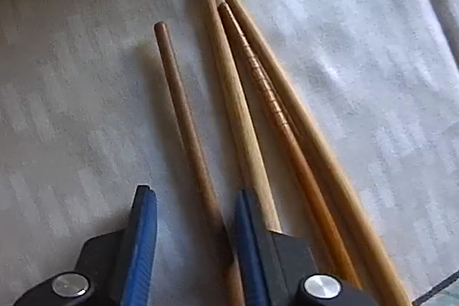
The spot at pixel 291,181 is 0.0 centimetres above the work surface.
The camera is 13.4 centimetres above the work surface.
